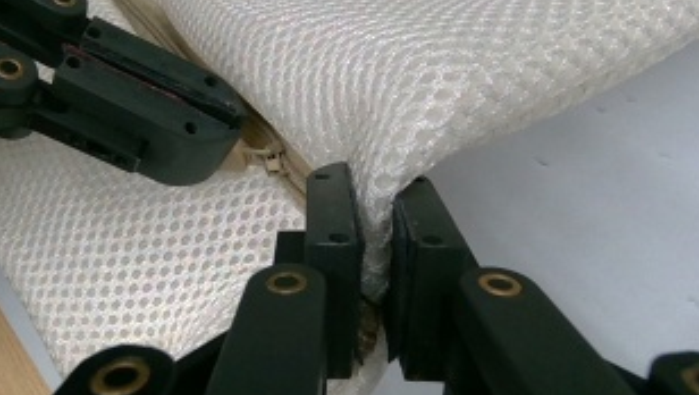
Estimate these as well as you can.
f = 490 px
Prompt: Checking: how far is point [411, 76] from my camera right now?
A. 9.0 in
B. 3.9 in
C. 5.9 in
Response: B. 3.9 in

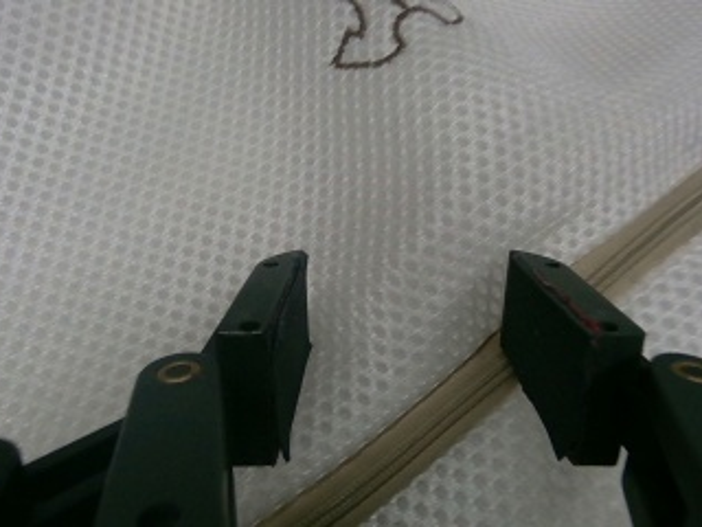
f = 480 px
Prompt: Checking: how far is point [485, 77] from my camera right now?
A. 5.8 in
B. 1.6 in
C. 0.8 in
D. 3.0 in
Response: A. 5.8 in

